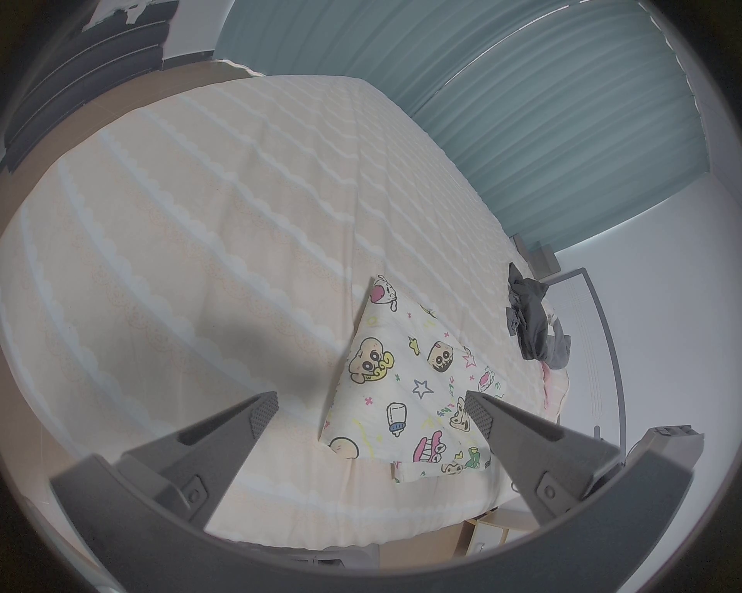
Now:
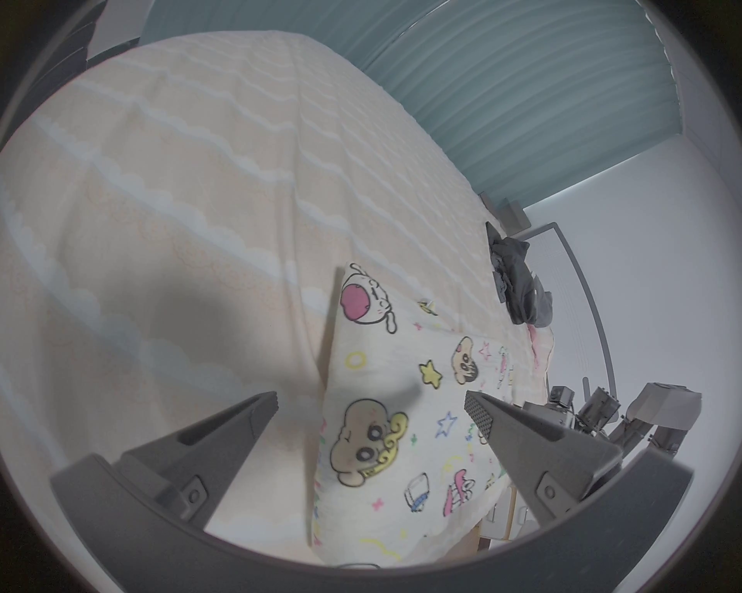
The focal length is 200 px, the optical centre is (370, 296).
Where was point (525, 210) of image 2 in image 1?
[556, 254]
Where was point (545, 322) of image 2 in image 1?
[560, 364]
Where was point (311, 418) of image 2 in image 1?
[344, 354]
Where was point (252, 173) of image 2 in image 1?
[330, 214]
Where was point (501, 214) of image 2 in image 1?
[532, 257]
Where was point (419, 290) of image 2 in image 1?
[427, 303]
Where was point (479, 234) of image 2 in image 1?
[499, 273]
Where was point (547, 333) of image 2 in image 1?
[562, 376]
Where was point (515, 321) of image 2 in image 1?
[525, 356]
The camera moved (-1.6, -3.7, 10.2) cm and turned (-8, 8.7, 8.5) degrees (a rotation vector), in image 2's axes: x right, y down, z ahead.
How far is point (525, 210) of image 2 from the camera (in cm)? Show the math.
Match in image 1: (556, 254)
Lens distortion: too large to triangulate
Estimated depth ~ 145.3 cm
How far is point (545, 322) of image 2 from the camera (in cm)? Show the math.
Match in image 1: (560, 364)
Lens distortion: too large to triangulate
Estimated depth ~ 79.6 cm
